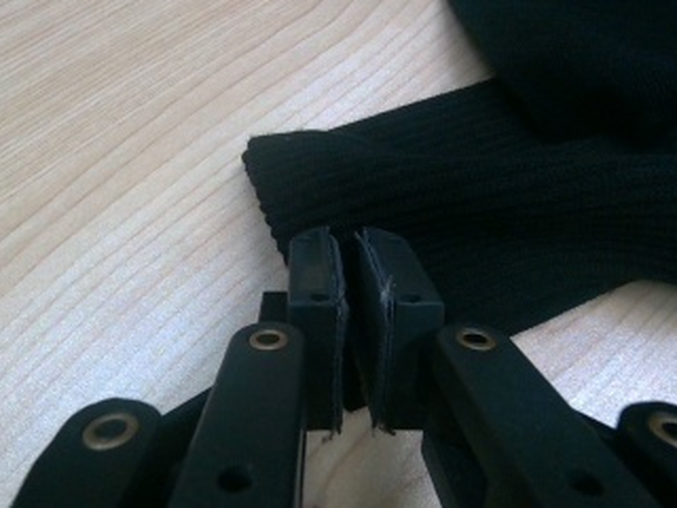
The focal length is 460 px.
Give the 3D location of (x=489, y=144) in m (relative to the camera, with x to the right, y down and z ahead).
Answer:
(0.043, -0.031, 0.135)

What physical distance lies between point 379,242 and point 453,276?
0.075 feet

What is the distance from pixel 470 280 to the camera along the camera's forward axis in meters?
0.106

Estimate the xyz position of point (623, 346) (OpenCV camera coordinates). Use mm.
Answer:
(70, 23, 118)

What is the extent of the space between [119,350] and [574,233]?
123mm

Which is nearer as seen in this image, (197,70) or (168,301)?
(168,301)

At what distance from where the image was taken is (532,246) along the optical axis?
0.125m

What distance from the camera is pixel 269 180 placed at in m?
0.116

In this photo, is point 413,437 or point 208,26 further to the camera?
point 208,26

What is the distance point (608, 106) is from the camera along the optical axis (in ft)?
0.433

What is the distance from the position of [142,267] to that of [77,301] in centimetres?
1.9

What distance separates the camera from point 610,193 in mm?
123

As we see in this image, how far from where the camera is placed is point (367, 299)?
0.090 meters

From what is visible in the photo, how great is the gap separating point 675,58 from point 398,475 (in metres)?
0.147

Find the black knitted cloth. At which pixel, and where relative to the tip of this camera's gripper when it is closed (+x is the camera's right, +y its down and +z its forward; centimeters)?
(489, 212), offset (3.7, -1.8, 0.3)

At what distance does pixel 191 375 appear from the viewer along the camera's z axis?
0.367ft

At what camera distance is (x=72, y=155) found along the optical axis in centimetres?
13.9

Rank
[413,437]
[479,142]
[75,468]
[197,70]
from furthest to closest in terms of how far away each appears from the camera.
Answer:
[197,70], [479,142], [413,437], [75,468]
